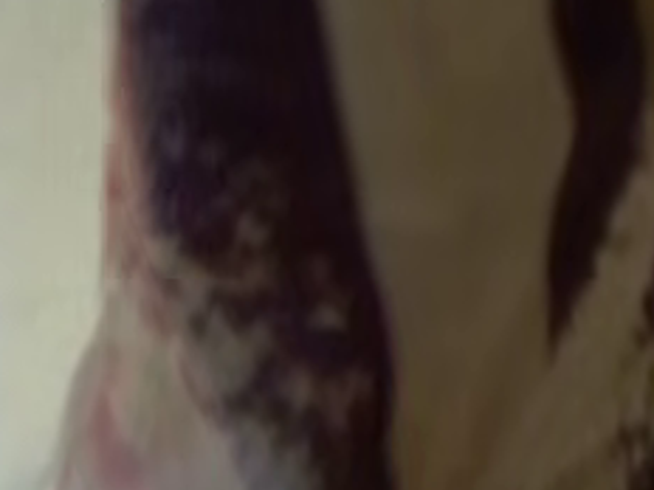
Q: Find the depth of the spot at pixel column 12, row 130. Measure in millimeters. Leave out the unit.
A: 325
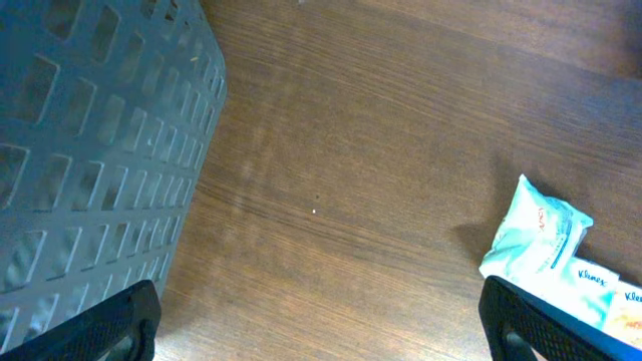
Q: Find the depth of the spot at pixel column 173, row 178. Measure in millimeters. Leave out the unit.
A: 293
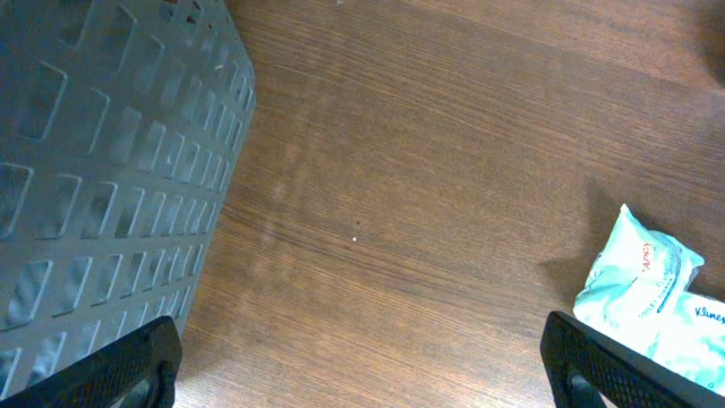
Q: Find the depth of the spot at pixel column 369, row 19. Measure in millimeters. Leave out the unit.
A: 377
